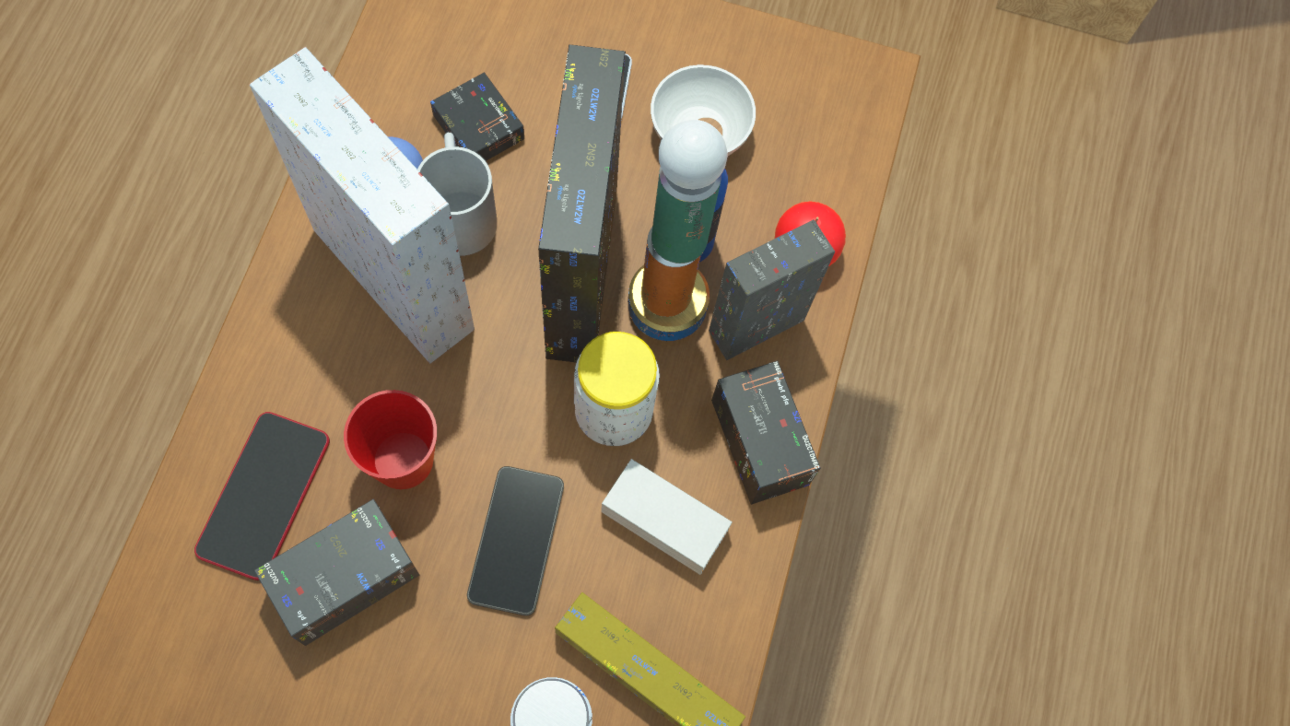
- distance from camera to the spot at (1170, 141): 2.5m
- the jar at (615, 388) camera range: 1.2m
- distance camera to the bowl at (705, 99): 1.4m
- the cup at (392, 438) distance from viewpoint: 1.3m
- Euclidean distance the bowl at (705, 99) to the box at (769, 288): 0.3m
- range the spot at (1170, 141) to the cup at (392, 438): 1.8m
